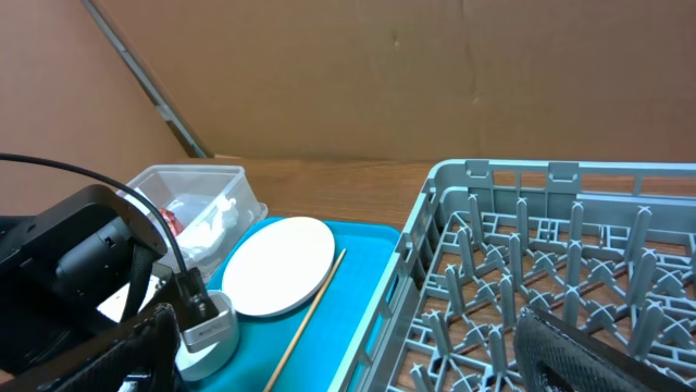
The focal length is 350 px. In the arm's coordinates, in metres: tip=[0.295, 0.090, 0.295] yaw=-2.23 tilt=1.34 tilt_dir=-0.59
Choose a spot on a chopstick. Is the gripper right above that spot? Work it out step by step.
Chopstick: pixel (324, 286)
Where the gripper would land: below the picture
Gap right in the picture ≈ -0.125 m
Gap up in the picture ≈ 0.254 m
Picture right, in the arm's axes = (cos(yaw), sin(yaw)) = (cos(-2.23), sin(-2.23)) = (-0.612, -0.790)
Picture up, in the arm's axes = (-sin(yaw), cos(yaw)) = (0.790, -0.612)
Move = gap right × picture right + gap up × picture up = -0.125 × (-0.612, -0.790) + 0.254 × (0.790, -0.612) = (0.277, -0.057) m
New position = tip + move = (0.295, 0.090) + (0.277, -0.057) = (0.572, 0.033) m
Distance to move = √(0.277² + (-0.057)²) = 0.283 m
Lined up (within 0.02 m)? 0.283 ≥ 0.02, so no
